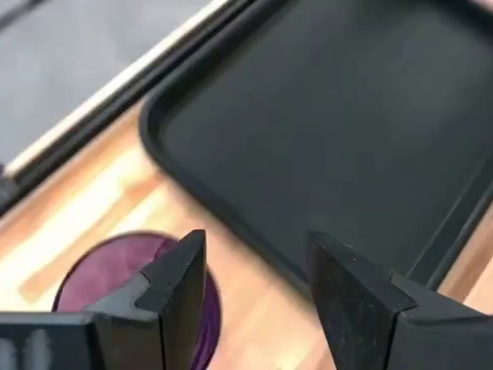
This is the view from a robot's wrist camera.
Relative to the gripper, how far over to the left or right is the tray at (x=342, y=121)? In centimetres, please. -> 12.3 to the right
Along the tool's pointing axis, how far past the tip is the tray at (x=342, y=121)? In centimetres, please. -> 30.1
